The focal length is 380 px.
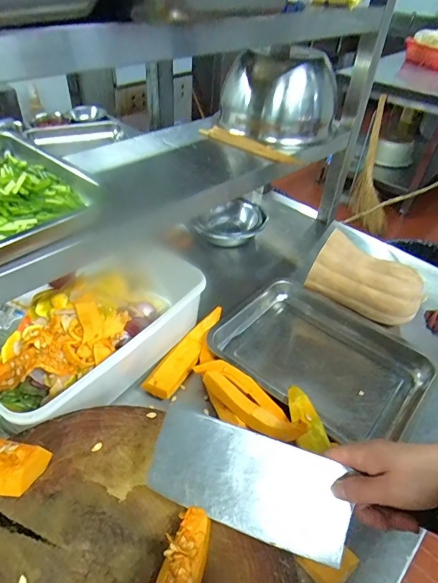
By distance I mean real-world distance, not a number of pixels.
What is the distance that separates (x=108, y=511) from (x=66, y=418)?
134mm

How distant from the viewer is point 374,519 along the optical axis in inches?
14.24

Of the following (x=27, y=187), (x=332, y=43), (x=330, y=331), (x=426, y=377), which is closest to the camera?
(x=27, y=187)

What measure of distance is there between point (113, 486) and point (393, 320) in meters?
0.593

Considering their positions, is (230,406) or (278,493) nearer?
(278,493)

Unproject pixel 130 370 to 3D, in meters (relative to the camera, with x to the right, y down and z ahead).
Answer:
(-0.144, 0.130, 0.625)

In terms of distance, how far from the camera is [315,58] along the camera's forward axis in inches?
33.44

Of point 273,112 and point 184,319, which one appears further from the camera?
point 273,112

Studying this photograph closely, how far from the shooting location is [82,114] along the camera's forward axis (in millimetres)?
1747

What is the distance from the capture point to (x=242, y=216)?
1.046 meters

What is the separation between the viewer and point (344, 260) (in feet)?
2.489

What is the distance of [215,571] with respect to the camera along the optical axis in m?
0.377

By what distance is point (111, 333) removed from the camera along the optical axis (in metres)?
0.634

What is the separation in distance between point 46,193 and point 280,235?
0.875 metres

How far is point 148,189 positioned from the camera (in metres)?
0.744

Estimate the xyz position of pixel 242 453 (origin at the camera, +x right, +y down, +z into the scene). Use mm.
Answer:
(25, 169, 399)

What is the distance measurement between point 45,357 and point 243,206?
0.669m

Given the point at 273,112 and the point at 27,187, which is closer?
the point at 27,187

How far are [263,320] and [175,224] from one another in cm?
26.5

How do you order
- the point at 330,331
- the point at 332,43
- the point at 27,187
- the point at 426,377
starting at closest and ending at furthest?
the point at 27,187
the point at 426,377
the point at 330,331
the point at 332,43

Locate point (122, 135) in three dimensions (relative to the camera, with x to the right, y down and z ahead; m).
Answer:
(-0.404, -0.652, 1.587)

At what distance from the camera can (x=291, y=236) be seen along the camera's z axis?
1.276 m

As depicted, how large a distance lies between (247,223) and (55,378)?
64.3 centimetres
